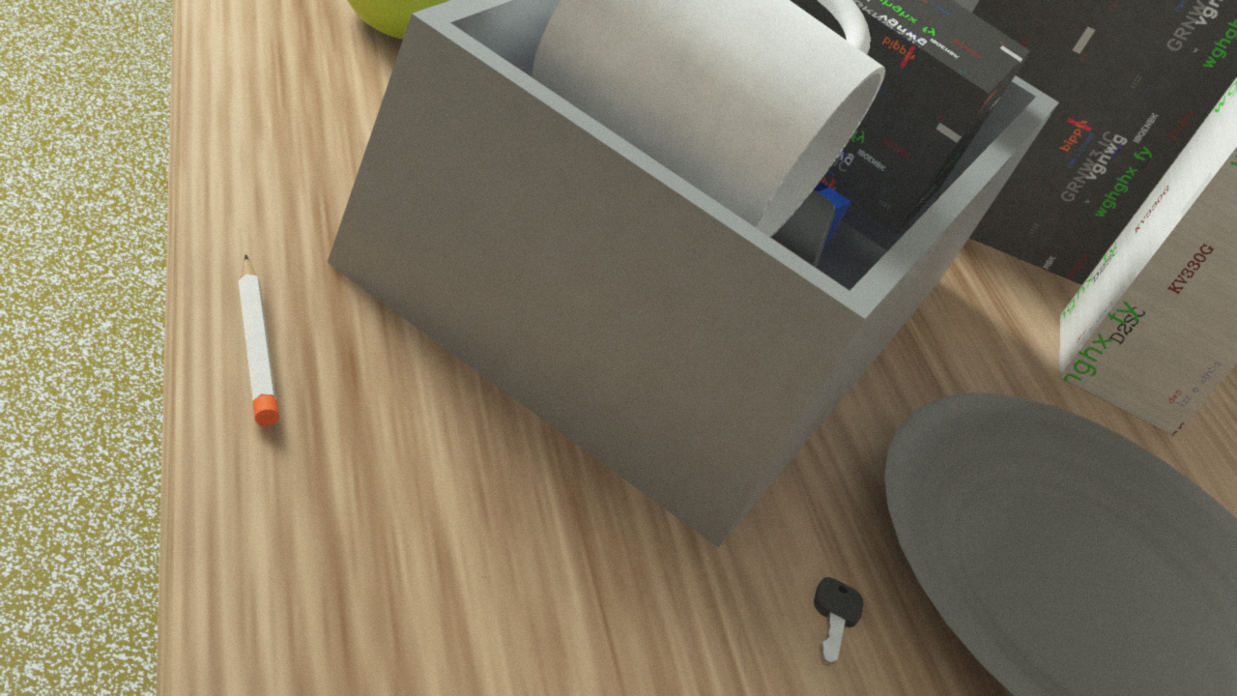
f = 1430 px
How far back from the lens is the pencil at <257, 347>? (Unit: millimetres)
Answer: The pencil at <257, 347> sits about 527 mm away.
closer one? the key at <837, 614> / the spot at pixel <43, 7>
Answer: Should be the key at <837, 614>.
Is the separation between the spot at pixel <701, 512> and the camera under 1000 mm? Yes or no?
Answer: Yes.
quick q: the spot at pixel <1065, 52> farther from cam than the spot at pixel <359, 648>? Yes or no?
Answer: Yes.
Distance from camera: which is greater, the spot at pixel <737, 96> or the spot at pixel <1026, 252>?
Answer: Looks like the spot at pixel <1026, 252>.
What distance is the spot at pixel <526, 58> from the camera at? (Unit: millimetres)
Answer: The depth is 616 mm.
